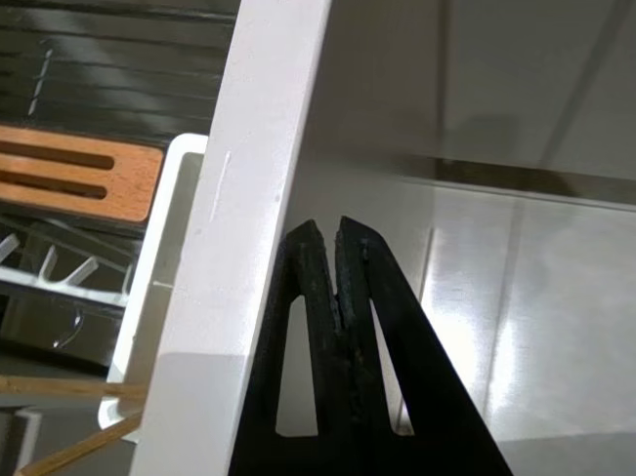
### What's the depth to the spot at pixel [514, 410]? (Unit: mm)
Depth: 844 millimetres.

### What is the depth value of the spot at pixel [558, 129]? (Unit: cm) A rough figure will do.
68 centimetres.

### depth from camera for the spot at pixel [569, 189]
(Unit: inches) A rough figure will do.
Roughly 34 inches.

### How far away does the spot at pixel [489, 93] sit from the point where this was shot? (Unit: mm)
The spot at pixel [489, 93] sits about 628 millimetres away.

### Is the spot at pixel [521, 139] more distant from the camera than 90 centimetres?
no

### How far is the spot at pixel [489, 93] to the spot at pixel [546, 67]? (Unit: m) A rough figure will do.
Straight line: 0.07 metres.

